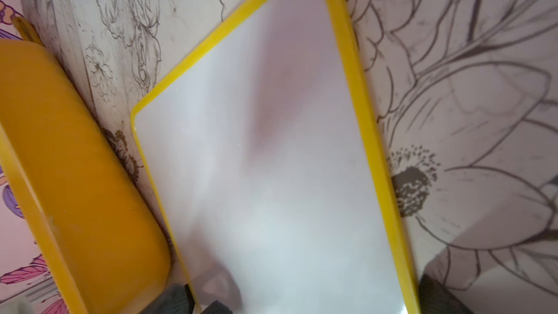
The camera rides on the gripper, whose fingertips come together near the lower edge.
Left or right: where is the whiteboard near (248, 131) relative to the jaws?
Left!
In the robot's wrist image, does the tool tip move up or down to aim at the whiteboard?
Up, in the camera frame.
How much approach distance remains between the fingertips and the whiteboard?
About 6.1 centimetres along the axis.
